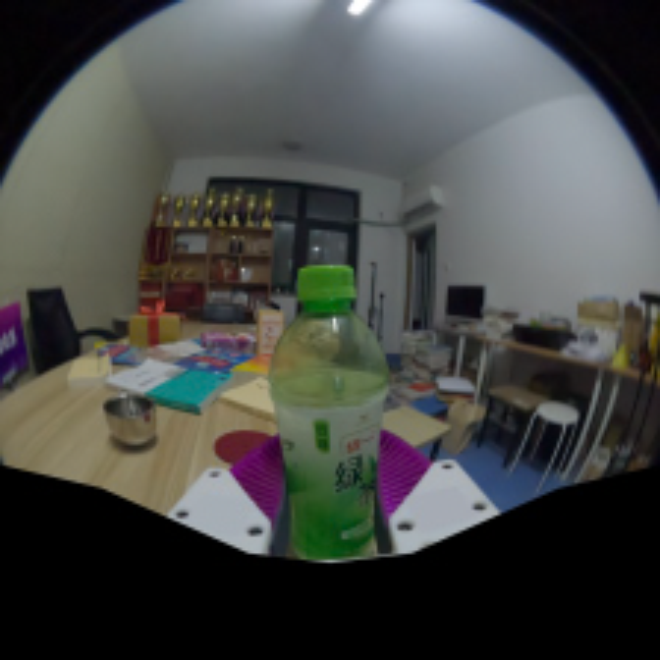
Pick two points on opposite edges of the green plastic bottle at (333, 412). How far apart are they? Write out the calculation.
Actual size ≈ 4.2 cm
Edge pixels: (275, 412), (381, 412)
Size in pixels = 381 − 275 = 106 px
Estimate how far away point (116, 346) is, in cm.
60.4
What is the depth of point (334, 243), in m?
3.454
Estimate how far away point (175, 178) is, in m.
2.612
